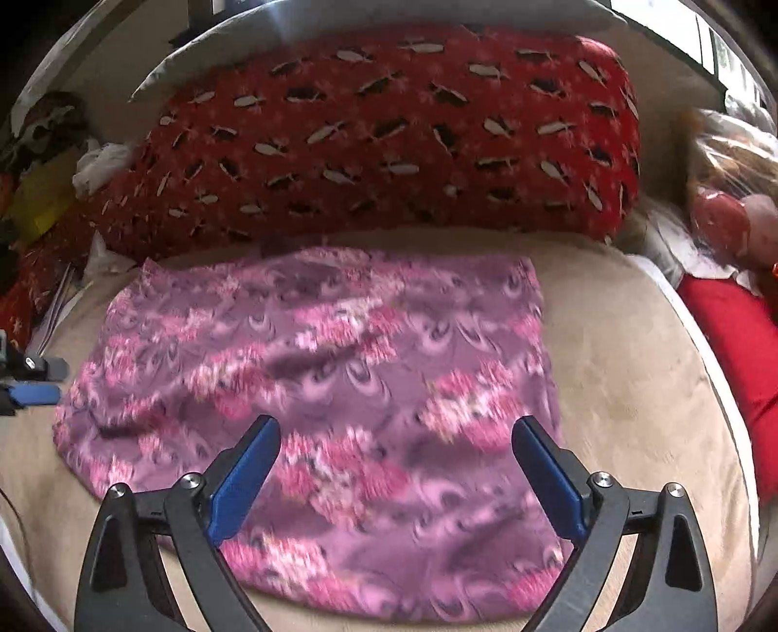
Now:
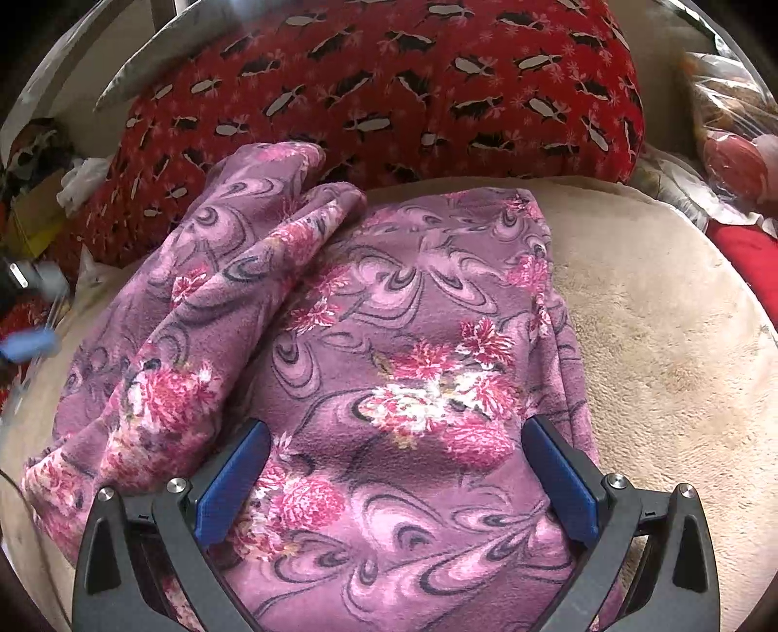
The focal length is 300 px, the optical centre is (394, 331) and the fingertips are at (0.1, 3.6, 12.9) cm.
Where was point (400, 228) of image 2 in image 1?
[435, 287]
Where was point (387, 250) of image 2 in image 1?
[428, 306]
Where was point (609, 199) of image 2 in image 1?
[593, 261]
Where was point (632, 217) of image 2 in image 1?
[609, 280]
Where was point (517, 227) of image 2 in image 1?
[520, 291]
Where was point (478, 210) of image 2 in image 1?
[491, 274]
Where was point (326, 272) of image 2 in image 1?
[384, 315]
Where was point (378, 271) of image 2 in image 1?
[423, 322]
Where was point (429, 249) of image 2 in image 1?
[458, 308]
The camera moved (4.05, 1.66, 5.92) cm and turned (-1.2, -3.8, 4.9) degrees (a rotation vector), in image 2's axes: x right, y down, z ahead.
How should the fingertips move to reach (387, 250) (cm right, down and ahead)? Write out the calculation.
Match in image 1: (428, 306)
Lens distortion: small
Without the rotation = (428, 306) rotated by (1.2, 3.8, -4.9) degrees = (446, 296)
Parallax in x = 446 − 387 = 59 px
Pixels from centre = 446 − 394 = 52 px
Depth = (focal length × move right − pixels from centre × move ahead) ÷ parallax = (300 × 4.05 − 52 × 5.92) ÷ 59 = (1215 − 307.84) ÷ 59 = 907.16 ÷ 59 = 15.4 cm
Right of the camera = (x − centre x) × depth ÷ focal length = (387 − 394) × 15.4 ÷ 300 = -0.4 cm
Down from the camera = (y − centre y) × depth ÷ focal length = (250 − 331) × 15.4 ÷ 300 = -4.2 cm
From the fingertips = (right, down, depth) − fingertips = (-0.4, -4.2, 15.4) − (0.1, 3.6, 12.9) = (-0.5, -7.8, 2.5) cm
Between the fingers? no
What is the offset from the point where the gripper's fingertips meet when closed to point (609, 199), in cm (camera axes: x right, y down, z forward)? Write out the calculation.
Match in image 1: (593, 261)
Lens distortion: too large to triangulate
Depth ≈ 20.8 cm
Right of the camera ≈ 20.2 cm
Down from the camera ≈ -12.5 cm
From the fingertips = (right, down, depth) − fingertips = (20.2, -12.5, 20.8) − (0.1, 3.6, 12.9) = (20.1, -16.1, 7.9) cm
Between the fingers? no
